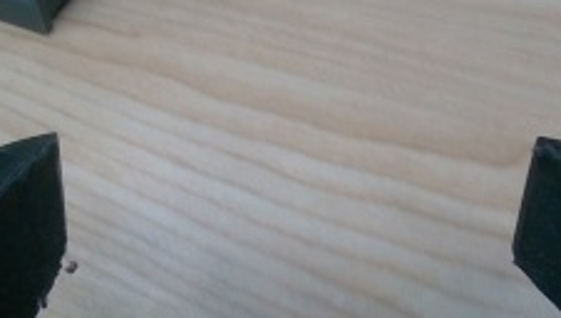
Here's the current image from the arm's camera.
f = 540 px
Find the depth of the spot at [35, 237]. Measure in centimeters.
7.7 cm, roughly.
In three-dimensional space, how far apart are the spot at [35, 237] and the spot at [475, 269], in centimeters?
Around 10.3 cm, point to point.
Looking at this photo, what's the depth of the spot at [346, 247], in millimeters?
Estimated at 138 mm.
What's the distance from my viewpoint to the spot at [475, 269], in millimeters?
I'd say 136 mm.
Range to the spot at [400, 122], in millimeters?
Close to 166 mm.
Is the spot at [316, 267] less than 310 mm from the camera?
Yes
